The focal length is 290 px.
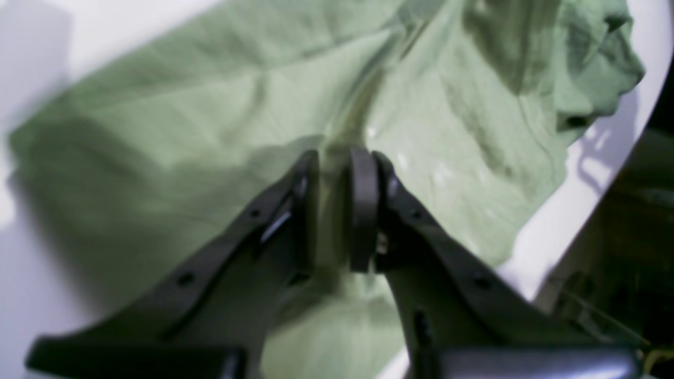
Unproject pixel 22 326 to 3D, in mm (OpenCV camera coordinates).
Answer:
(-108, 45, 93)

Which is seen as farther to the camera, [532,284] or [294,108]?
[532,284]

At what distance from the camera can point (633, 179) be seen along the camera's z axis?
208.2 centimetres

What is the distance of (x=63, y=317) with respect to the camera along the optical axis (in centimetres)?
9.8

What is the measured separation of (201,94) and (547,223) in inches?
11.57

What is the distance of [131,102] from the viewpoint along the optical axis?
104 mm

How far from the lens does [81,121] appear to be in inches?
3.80

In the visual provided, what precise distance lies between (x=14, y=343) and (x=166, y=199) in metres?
0.066

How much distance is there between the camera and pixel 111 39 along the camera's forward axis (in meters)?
0.095

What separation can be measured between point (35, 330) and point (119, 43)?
102 millimetres

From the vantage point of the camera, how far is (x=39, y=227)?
0.305 ft

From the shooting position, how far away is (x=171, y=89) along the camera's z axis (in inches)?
4.31

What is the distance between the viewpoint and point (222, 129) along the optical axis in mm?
119

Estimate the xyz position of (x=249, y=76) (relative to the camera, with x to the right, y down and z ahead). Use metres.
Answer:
(-0.040, -0.050, 0.121)

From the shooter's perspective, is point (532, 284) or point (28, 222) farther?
point (532, 284)

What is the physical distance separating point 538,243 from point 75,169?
1.050 ft

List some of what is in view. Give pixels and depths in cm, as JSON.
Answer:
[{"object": "T-shirt", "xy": [211, 120], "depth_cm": 11.7}]
